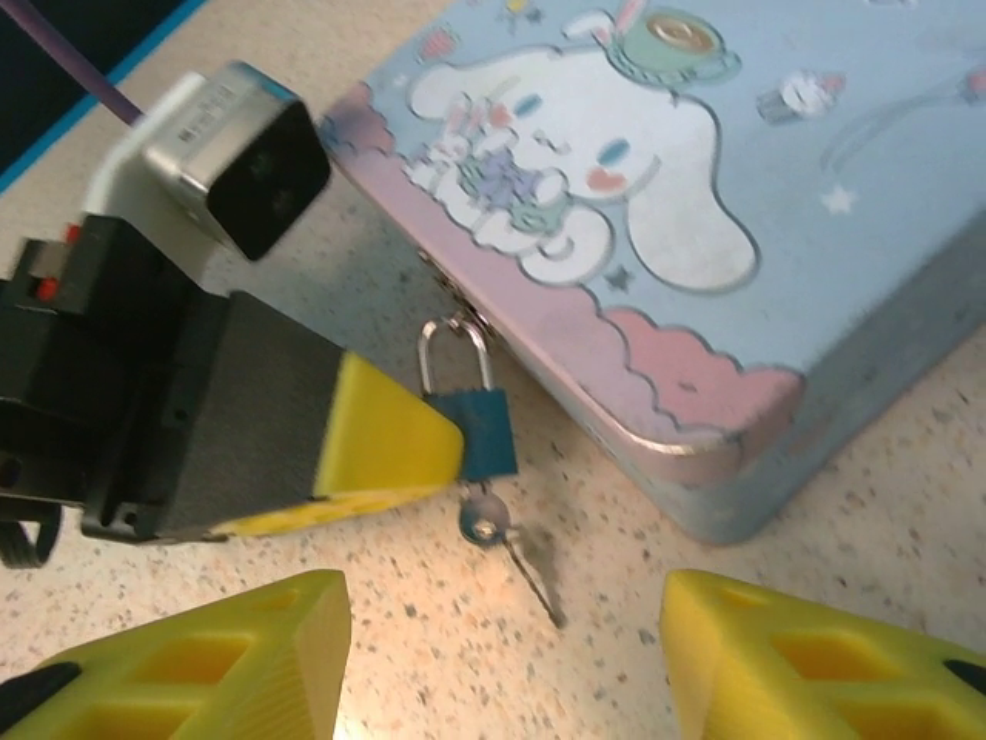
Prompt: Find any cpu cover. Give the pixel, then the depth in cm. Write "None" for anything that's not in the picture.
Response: None

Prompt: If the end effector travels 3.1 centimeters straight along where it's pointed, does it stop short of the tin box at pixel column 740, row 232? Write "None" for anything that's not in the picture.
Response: Yes

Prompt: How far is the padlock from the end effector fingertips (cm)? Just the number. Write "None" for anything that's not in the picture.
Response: 7.1

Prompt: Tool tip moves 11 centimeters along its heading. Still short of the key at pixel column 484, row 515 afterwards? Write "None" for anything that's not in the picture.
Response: No

